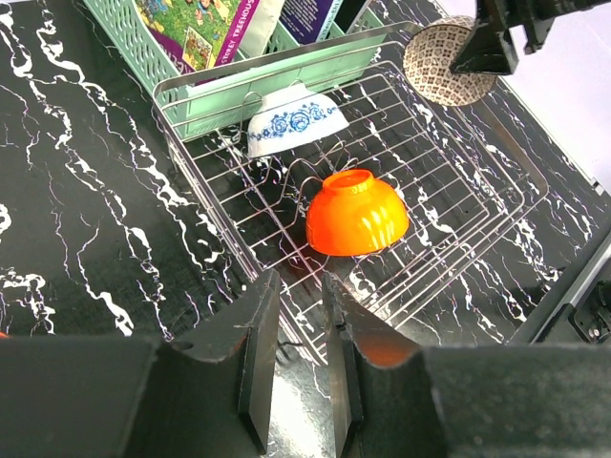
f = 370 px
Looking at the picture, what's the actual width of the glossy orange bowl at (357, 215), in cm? Probably around 10.0 centimetres.
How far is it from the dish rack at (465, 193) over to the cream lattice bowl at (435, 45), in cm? I'd say 24.0 centimetres.
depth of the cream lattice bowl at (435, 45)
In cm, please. 44.1 centimetres from the camera.
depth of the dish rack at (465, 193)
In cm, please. The depth is 59.0 centimetres.
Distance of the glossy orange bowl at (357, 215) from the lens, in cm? Somewhere near 36.3 centimetres.
